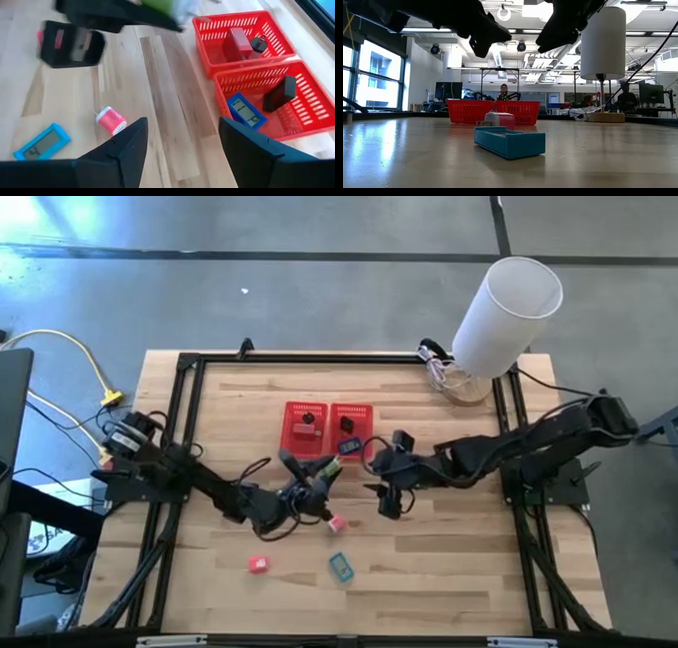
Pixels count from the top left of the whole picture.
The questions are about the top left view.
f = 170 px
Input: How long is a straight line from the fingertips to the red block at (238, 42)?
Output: About 23.9 cm
